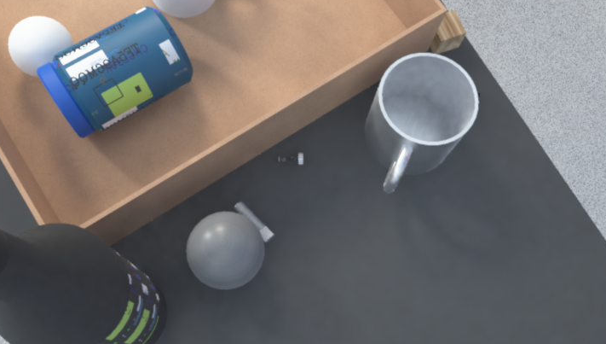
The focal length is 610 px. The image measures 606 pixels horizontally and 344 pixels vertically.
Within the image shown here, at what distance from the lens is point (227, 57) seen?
2.021ft

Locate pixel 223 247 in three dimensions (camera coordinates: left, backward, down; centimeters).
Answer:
(6.4, -49.1, 6.1)

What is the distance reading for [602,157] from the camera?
1.462 m

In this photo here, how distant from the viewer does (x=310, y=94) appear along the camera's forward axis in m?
0.534

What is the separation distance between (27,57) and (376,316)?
0.392 meters

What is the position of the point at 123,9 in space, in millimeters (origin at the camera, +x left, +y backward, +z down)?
(184, -627, -166)

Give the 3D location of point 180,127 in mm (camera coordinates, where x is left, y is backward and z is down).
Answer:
(119, -590, -43)

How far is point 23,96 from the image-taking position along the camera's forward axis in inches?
23.29

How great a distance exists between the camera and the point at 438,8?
0.566 m

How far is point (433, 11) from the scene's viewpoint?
0.577 m

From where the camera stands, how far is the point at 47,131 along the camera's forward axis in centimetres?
58.2

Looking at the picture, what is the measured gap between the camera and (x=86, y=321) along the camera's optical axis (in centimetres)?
34.3

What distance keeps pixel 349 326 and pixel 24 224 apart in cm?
31.0

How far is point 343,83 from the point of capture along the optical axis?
0.560 meters

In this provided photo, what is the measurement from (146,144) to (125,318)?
22.5cm

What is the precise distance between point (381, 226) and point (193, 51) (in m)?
0.256

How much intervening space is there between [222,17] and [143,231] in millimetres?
235
